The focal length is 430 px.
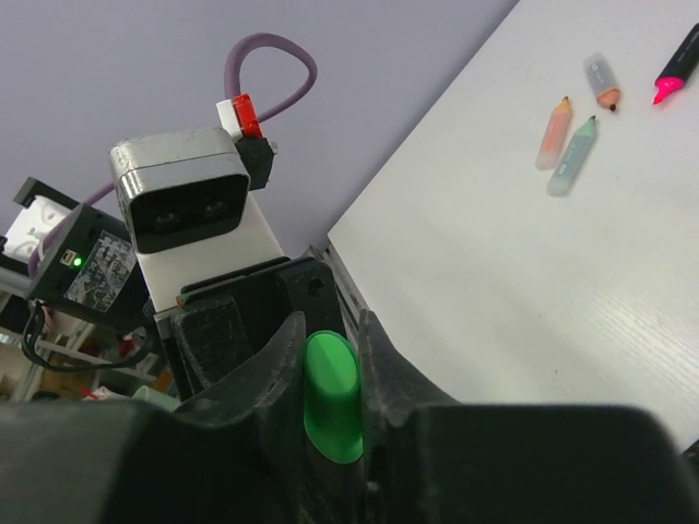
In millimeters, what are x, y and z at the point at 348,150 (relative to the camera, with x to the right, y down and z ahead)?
(-5, -206, 771)

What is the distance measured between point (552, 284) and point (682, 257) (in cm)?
11.0

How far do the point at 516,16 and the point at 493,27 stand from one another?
4.5 cm

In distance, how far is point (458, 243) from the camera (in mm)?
557

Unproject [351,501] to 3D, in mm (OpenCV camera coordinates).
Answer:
(0, 85, 154)

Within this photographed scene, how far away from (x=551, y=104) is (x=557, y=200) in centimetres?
15.3

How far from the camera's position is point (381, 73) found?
714 millimetres

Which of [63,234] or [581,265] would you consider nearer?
[63,234]

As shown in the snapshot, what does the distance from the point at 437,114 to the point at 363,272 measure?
0.980 ft

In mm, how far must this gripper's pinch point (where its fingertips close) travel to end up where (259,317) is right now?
41

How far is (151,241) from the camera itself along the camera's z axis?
0.525ft

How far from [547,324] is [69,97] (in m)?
0.673

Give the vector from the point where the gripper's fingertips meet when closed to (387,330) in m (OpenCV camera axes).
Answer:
(0.053, 0.068, 0.433)

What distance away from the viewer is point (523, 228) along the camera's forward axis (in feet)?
1.618

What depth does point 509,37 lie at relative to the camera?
2.215ft

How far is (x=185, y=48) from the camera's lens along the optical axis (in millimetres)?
612

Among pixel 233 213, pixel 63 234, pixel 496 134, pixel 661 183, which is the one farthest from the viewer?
pixel 496 134

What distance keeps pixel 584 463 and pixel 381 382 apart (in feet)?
0.182

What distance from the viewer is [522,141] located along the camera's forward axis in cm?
55.5

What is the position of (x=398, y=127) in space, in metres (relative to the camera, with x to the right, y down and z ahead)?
(0.083, -0.248, 0.775)

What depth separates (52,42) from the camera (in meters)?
0.552

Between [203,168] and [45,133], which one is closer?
[203,168]

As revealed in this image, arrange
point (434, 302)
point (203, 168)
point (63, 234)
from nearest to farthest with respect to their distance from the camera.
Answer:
point (203, 168) → point (63, 234) → point (434, 302)

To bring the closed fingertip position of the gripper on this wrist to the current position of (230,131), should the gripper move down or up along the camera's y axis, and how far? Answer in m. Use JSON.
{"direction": "up", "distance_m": 0.069}

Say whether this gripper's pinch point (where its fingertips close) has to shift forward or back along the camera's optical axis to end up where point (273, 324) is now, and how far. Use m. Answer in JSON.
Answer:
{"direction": "forward", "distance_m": 0.029}

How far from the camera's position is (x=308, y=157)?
0.757 m
